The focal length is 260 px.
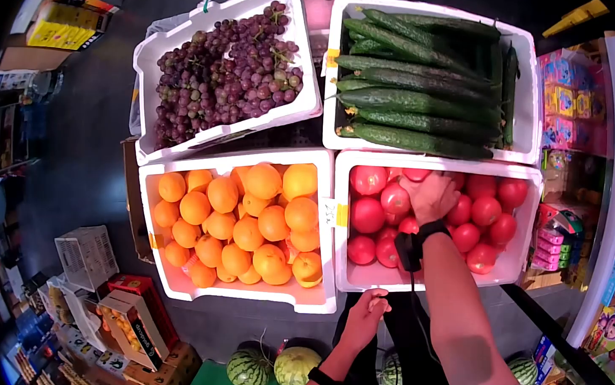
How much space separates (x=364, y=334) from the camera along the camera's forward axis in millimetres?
387

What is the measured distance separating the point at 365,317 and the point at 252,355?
3.361 ft

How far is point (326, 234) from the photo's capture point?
520mm

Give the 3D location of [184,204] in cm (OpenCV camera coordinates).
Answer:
(-31.0, 2.4, 59.6)

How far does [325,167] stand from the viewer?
50.4 centimetres

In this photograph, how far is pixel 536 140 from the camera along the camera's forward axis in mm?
404

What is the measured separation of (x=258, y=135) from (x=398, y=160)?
0.64 m

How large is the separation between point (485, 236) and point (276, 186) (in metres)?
0.49

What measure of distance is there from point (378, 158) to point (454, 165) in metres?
0.15

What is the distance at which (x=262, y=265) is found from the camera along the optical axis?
1.864 ft

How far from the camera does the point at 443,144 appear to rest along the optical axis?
1.374 ft

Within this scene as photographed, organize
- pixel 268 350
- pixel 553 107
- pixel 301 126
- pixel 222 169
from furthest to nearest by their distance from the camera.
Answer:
pixel 268 350 > pixel 301 126 > pixel 222 169 > pixel 553 107

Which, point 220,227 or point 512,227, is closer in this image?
point 512,227

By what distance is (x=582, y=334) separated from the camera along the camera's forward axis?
8.59 inches

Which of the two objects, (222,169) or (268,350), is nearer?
(222,169)

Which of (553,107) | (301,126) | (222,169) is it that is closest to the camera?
(553,107)

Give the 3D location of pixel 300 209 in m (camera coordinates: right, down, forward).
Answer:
(-0.014, 0.034, 0.524)

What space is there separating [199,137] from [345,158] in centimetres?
36.1

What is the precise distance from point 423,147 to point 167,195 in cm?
59.4

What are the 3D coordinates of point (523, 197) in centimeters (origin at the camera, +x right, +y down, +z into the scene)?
(47.3, 0.4, 43.2)

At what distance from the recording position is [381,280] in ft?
1.78

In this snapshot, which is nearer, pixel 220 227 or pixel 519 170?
pixel 519 170

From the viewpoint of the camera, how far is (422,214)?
41.7 cm
